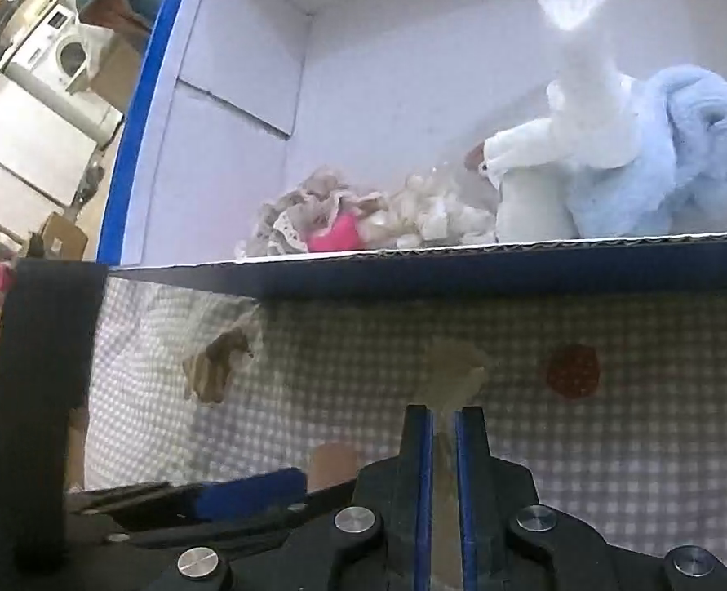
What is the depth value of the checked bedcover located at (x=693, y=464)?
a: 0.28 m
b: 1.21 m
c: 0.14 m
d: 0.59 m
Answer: c
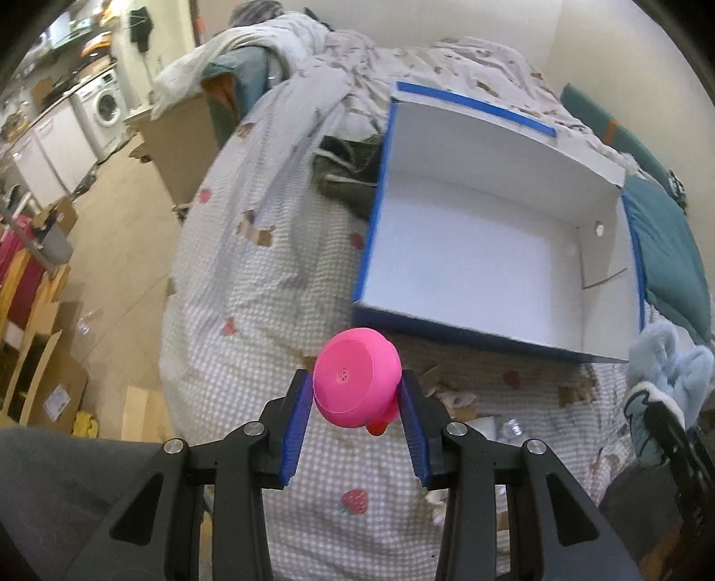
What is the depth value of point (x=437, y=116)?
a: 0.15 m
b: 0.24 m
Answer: b
